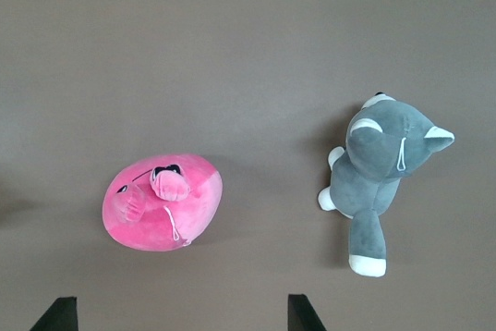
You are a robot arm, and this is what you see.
### Fingertips to the pink toy @ x=163, y=202: how far in cm?
roughly 30.9 cm

